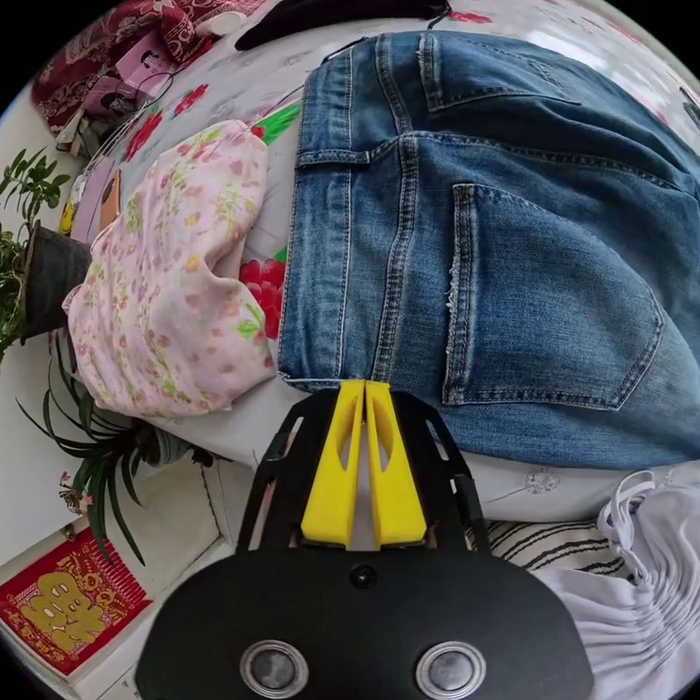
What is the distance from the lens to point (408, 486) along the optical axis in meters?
0.07

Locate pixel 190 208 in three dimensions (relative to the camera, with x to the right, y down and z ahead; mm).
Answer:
(-147, -134, 187)

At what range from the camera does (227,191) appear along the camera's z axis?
197mm

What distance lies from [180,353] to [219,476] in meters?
1.88

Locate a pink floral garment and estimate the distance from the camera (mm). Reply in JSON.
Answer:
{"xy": [175, 279], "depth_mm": 183}

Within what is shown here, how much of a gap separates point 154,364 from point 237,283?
13.0 cm

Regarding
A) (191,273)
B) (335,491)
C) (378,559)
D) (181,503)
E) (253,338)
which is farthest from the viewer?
(181,503)

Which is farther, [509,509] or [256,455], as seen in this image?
[256,455]

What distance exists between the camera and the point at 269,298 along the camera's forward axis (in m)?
0.25

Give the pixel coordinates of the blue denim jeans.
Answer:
(509, 243)

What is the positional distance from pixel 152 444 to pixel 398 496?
4.072 feet

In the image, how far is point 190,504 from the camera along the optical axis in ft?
5.23

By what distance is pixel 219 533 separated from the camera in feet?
5.96

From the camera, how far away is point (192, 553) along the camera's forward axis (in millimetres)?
1525

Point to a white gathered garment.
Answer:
(676,553)

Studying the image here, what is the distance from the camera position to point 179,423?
1.022 feet

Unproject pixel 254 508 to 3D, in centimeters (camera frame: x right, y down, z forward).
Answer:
(-2.9, 4.6, 6.2)

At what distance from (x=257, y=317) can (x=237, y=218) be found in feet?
0.31

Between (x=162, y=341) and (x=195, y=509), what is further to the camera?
(x=195, y=509)

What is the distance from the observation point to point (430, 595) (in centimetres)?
3.5
